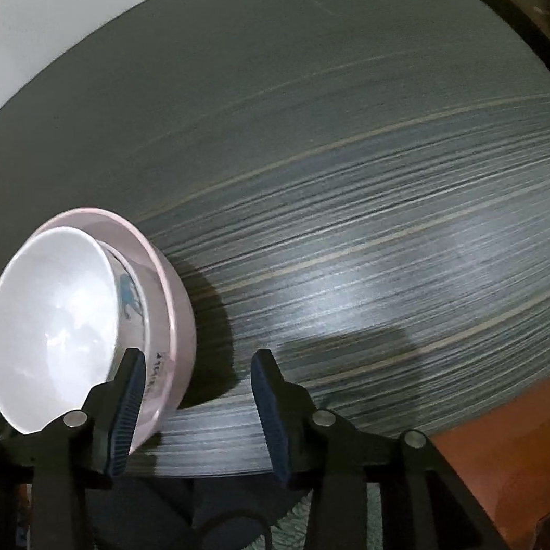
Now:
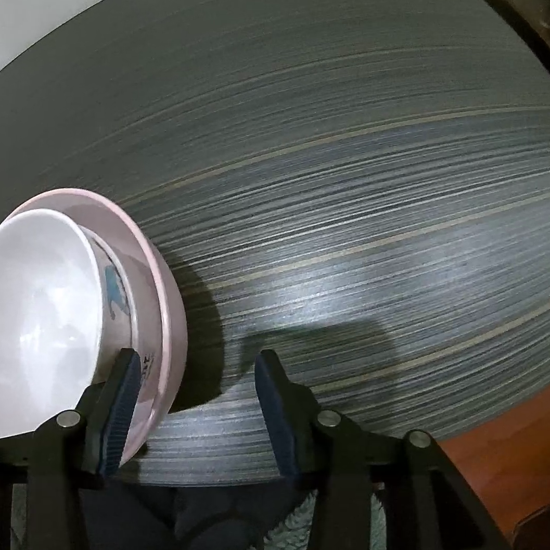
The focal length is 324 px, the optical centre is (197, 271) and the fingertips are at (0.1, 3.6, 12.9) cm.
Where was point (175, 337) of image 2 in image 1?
[184, 337]
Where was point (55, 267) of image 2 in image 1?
[77, 279]
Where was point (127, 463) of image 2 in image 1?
[141, 458]
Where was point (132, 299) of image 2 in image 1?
[145, 304]
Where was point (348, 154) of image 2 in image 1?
[345, 160]
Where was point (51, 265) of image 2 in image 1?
[73, 277]
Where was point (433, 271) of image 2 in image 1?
[426, 266]
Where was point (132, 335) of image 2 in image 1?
[145, 336]
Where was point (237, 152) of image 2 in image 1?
[241, 165]
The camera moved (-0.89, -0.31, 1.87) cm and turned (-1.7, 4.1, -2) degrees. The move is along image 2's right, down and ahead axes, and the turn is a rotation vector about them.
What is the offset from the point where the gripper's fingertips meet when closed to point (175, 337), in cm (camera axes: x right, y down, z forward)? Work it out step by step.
Same point in image 1: (184, 337)
Lens distortion: small
Without the rotation = (184, 337) rotated by (1.7, -4.1, 2) degrees = (159, 326)
Parallax in x = 159 - 175 = -16 px
Pixels from centre = 159 - 197 = -38 px
Depth = (focal length * move right - pixels from centre * move ahead) / parallax = (324 * (-0.89) - (-38) * 1.87) / (-16) = (-288.36 - (-71.06)) / (-16) = -217.3 / (-16) = 13.6 cm
Right of the camera = (x - centre x) * depth / focal length = (175 - 197) * 13.6 / 324 = -0.9 cm
Down from the camera = (y - centre y) * depth / focal length = (337 - 271) * 13.6 / 324 = 2.8 cm
From the fingertips = (right, down, depth) - fingertips = (-0.9, 2.8, 13.6) - (0.1, 3.6, 12.9) = (-1.0, -0.8, 0.7) cm
Would the fingertips close on that exact spot? maybe
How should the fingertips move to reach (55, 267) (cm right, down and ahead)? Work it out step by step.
Same point in image 1: (77, 279)
Lens distortion: small
Without the rotation = (77, 279) rotated by (1.7, -4.1, 2) degrees = (50, 265)
Parallax in x = 50 - 55 = -5 px, too small to triangulate
Depth by eye: about 16.0 cm
Right of the camera: about -7.5 cm
Down from the camera: about -0.2 cm
From the fingertips = (right, down, depth) - fingertips = (-7.5, -0.2, 16.0) - (0.1, 3.6, 12.9) = (-7.6, -3.8, 3.1) cm
Would the fingertips close on that exact spot? no
